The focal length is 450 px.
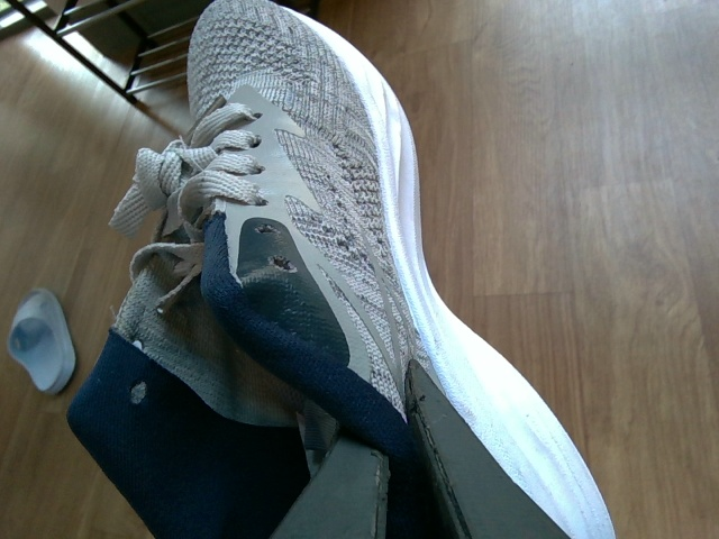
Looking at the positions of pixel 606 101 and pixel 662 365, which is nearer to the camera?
pixel 662 365

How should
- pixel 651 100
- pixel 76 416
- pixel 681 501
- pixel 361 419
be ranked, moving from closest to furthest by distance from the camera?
pixel 361 419
pixel 76 416
pixel 681 501
pixel 651 100

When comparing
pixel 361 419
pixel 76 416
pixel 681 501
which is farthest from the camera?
pixel 681 501

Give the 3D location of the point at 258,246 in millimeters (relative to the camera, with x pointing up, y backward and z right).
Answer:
(5, -86, -19)

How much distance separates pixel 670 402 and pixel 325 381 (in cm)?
50.3

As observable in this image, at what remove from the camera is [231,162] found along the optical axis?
0.112m

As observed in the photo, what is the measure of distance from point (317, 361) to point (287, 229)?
3.2cm

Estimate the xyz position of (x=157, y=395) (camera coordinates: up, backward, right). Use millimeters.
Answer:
(-30, -109, -49)

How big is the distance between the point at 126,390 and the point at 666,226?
575mm

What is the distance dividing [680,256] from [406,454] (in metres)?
0.541

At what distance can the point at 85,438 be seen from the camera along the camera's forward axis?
0.347 ft

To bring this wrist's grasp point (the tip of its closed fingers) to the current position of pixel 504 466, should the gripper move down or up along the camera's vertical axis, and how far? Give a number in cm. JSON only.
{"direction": "down", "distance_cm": 2.9}

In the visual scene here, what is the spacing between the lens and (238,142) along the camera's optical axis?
0.121m

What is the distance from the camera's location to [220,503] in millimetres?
107

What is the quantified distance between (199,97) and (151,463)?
0.407 feet

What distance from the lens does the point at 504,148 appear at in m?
0.620

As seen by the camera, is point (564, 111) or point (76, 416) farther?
point (564, 111)

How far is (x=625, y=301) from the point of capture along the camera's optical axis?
1.629 feet

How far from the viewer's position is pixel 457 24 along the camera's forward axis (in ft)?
2.387

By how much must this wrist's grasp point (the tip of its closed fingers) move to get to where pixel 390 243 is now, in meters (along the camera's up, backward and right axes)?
(0.032, -0.033, 0.001)

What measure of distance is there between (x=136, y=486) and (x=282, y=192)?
78 mm

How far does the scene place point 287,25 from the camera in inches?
6.47

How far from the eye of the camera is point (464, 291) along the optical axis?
0.572 meters

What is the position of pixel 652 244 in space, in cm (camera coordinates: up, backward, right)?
(3.5, -50.5, 33.2)

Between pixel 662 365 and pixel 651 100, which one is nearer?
pixel 662 365

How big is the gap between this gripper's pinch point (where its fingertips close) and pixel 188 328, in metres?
0.053

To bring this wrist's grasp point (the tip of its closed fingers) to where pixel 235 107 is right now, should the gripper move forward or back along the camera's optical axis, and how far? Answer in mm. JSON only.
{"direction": "forward", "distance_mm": 39}
